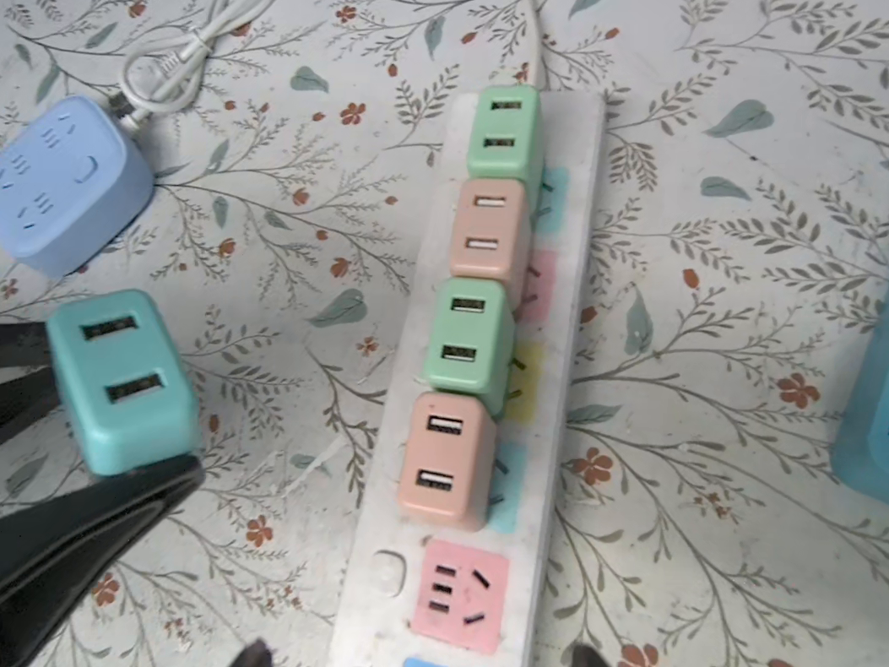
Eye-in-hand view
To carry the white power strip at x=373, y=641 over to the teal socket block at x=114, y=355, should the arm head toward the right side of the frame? no
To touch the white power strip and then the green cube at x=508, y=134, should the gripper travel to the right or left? right
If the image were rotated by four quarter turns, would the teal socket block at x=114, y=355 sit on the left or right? left
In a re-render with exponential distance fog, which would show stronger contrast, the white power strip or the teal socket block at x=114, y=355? the teal socket block
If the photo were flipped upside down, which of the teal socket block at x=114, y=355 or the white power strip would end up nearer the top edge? the white power strip
